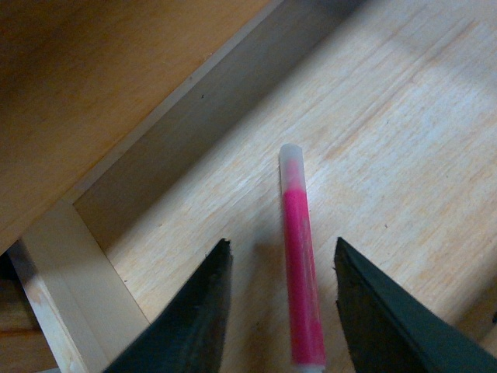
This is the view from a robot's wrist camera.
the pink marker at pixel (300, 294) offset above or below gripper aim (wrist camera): Down by 5.7 centimetres.
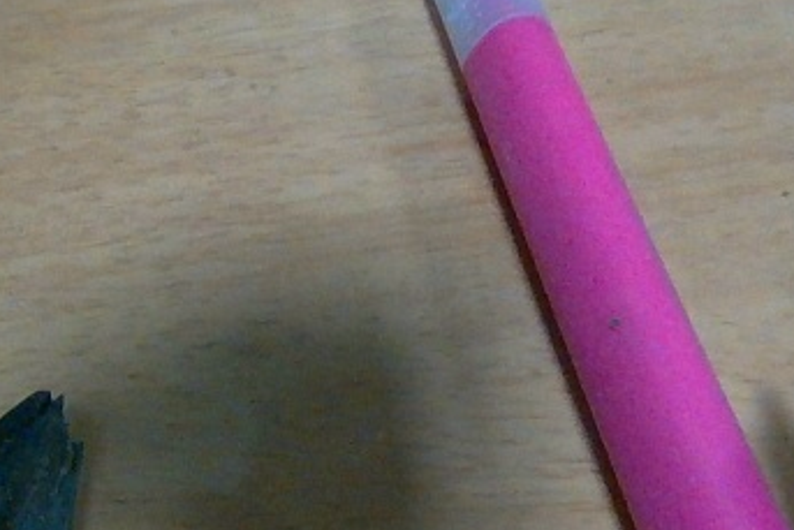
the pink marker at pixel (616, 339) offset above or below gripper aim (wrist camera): Up by 0.6 centimetres.
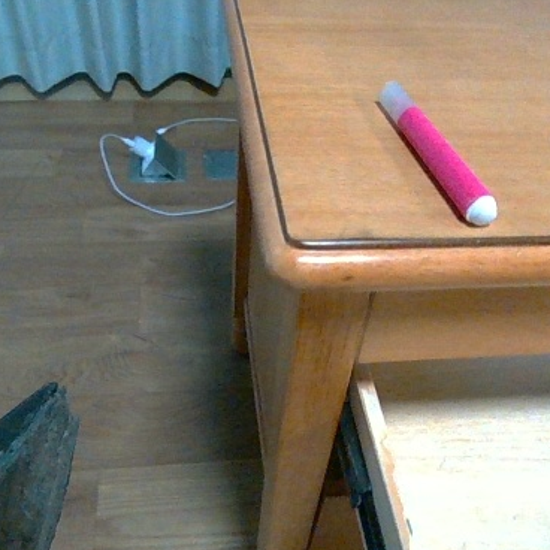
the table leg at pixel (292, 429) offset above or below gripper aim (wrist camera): Down by 19.6 centimetres.
